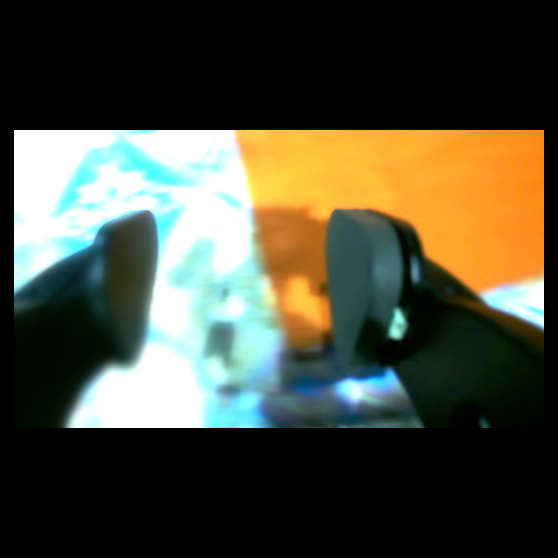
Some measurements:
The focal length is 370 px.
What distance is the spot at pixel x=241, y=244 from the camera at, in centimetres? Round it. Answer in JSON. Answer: {"estimate_cm": 23}
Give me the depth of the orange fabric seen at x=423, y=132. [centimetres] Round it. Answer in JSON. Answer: {"estimate_cm": 21}
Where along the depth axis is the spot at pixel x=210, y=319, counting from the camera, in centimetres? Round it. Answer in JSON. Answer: {"estimate_cm": 23}
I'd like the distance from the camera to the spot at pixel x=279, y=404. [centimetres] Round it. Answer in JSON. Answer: {"estimate_cm": 22}
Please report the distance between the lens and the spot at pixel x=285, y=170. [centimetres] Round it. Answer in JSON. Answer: {"estimate_cm": 22}
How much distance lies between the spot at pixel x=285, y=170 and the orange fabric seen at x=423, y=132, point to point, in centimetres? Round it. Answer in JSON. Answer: {"estimate_cm": 8}
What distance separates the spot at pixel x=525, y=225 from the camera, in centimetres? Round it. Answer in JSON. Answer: {"estimate_cm": 20}
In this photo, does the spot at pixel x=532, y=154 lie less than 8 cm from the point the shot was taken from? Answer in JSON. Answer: {"estimate": false}
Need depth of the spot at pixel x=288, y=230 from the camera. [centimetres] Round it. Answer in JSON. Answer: {"estimate_cm": 22}
